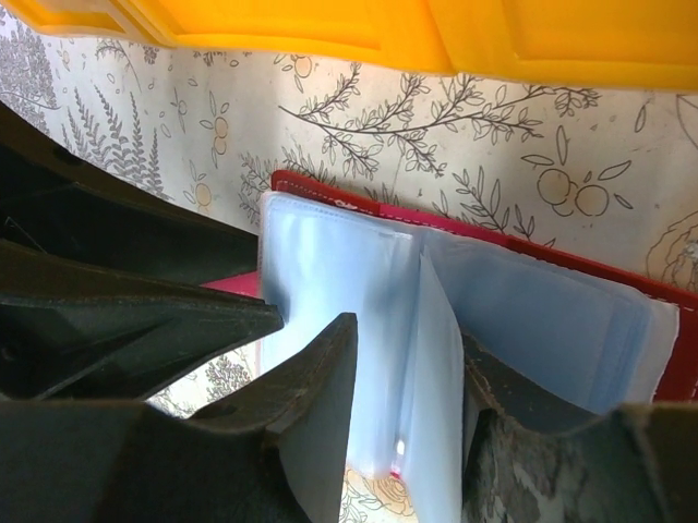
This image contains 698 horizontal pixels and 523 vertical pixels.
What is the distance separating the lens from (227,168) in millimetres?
217

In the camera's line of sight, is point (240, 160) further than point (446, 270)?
Yes

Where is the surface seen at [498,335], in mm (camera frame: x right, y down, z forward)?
(43, 21, 131)

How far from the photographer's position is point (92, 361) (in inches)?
6.16

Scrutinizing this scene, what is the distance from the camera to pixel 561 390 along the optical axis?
121mm

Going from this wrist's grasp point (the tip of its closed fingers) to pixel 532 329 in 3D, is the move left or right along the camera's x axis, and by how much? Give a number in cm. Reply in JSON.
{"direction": "right", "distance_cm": 3.5}

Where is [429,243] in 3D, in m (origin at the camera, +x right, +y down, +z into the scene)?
(0.025, -0.005, 0.143)

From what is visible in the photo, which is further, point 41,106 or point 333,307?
point 41,106

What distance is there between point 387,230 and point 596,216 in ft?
0.21

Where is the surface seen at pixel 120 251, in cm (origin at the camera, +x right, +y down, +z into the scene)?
(-8.6, -0.4, 18.8)

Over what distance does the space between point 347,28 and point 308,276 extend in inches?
3.49

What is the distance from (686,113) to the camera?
0.10m

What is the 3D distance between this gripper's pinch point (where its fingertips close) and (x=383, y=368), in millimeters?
22

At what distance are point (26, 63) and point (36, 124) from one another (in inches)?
1.61

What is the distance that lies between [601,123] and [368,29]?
60mm

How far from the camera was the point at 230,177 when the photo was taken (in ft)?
0.71

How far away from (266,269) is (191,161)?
8.5 centimetres

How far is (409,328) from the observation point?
0.502 feet

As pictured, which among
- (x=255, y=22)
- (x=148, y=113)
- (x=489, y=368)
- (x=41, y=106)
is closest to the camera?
(x=489, y=368)

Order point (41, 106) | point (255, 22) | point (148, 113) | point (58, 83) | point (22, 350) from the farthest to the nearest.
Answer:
point (41, 106), point (58, 83), point (148, 113), point (22, 350), point (255, 22)

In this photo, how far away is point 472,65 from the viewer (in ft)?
0.31

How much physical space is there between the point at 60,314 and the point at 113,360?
0.087ft

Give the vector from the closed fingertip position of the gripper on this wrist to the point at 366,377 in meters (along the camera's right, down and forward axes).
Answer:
(-0.008, 0.021, 0.019)

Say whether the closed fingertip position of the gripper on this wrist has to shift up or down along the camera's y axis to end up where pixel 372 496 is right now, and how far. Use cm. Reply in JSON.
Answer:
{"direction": "down", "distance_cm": 7.9}

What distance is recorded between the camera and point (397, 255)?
149 millimetres

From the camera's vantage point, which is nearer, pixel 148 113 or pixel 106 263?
pixel 106 263

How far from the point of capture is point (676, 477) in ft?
0.09
